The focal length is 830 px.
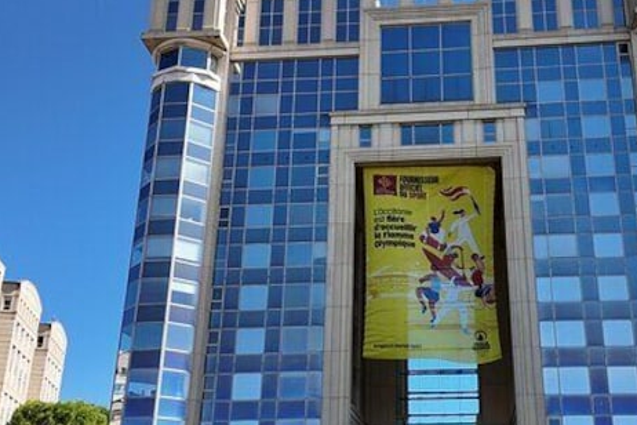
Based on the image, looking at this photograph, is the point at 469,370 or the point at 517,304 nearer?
the point at 517,304

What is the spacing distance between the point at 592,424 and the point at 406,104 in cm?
2344

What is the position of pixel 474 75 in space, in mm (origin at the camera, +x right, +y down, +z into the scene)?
(10438, -9167, 54805)

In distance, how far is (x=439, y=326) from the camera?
48.6 metres

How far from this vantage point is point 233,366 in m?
49.9

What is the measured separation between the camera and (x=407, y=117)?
178ft

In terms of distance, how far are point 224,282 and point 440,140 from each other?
16.4 m

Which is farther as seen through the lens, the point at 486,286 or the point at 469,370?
the point at 469,370

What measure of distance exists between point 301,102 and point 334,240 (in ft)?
34.2

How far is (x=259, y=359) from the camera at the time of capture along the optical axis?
4980 centimetres

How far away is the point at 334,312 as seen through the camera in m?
50.0

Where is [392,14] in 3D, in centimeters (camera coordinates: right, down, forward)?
(513, -1371, 5750)

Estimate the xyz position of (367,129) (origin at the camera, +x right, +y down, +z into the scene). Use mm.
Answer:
(3240, -5485, 54644)

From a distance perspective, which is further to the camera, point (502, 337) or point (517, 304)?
point (502, 337)

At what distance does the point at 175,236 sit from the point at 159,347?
6.95 m

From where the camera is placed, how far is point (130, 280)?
52.2 meters

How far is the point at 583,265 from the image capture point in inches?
1914

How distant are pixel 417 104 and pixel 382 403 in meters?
21.7

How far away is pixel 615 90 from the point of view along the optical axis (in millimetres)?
52820

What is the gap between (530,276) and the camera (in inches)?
1921

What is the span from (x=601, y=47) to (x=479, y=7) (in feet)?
28.8
